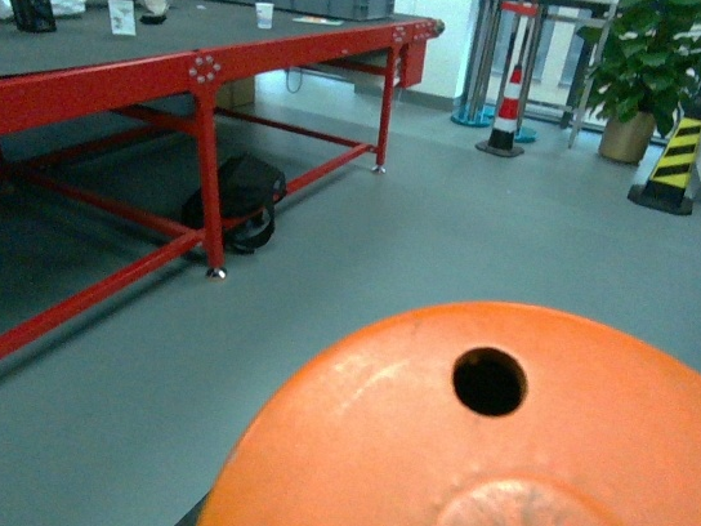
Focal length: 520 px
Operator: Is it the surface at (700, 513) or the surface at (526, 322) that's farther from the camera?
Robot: The surface at (526, 322)
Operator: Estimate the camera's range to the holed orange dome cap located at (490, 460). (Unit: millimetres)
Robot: About 72 millimetres
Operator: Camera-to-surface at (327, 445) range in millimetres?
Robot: About 78 millimetres
